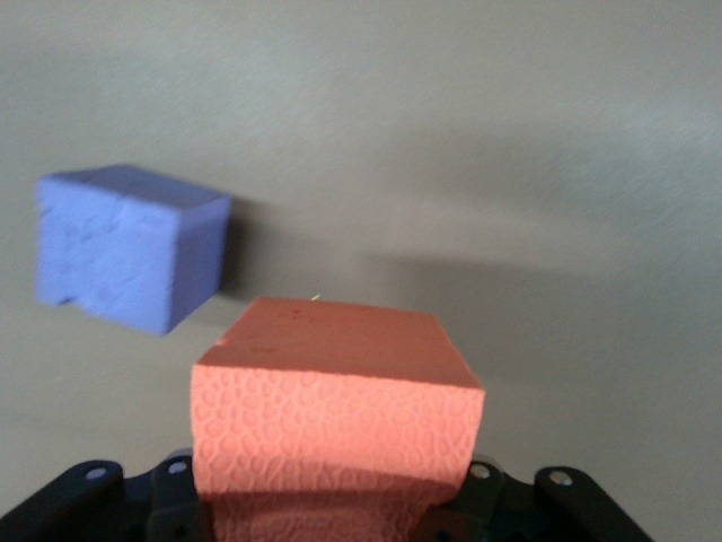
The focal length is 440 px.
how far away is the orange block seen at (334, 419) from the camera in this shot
9.4 centimetres

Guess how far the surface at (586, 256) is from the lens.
22.9 centimetres

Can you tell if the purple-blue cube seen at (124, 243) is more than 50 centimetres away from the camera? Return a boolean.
false

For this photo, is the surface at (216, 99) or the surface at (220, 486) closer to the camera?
the surface at (220, 486)

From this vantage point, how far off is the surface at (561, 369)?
25.0 centimetres

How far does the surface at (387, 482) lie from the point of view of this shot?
9.8 centimetres

